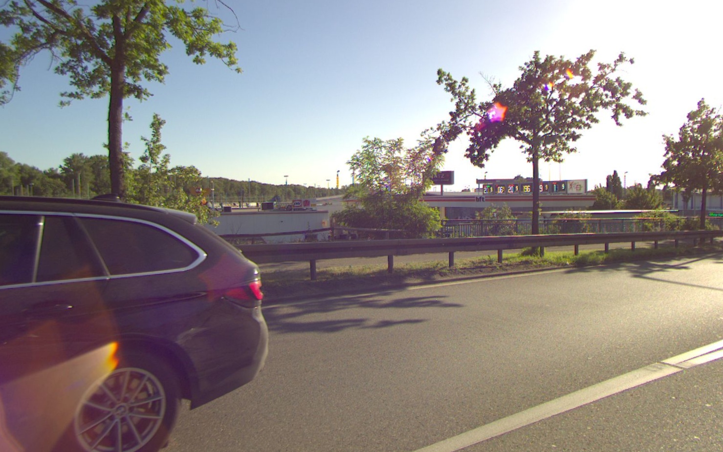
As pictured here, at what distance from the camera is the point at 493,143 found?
16.9 metres

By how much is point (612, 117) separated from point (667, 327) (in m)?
10.1

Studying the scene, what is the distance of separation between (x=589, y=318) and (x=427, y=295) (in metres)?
2.45

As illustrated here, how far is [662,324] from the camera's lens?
6.81 m

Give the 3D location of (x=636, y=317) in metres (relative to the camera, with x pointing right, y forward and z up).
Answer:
(3.93, 7.13, -1.26)

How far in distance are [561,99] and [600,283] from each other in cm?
595

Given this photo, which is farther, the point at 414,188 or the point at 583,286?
the point at 414,188

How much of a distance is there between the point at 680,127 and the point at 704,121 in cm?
96

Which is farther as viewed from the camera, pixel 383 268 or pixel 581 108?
pixel 581 108

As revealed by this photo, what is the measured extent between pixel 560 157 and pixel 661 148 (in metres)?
11.5

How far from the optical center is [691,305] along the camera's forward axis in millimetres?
8337

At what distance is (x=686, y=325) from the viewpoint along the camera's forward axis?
6734 millimetres

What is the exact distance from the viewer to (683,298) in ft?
29.3

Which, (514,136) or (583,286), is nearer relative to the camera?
(583,286)

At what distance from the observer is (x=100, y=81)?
751 cm

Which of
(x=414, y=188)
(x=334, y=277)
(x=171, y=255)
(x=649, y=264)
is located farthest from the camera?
(x=414, y=188)

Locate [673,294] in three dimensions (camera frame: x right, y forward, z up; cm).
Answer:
(581, 931, -123)

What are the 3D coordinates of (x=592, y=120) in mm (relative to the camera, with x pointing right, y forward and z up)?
(7476, 15881, 3297)

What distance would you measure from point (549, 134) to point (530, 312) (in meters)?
8.48

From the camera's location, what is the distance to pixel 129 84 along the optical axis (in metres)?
7.39

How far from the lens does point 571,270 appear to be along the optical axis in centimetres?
1195

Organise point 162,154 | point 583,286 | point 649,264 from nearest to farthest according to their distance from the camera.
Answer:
point 583,286 < point 162,154 < point 649,264

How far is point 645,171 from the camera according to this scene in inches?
900
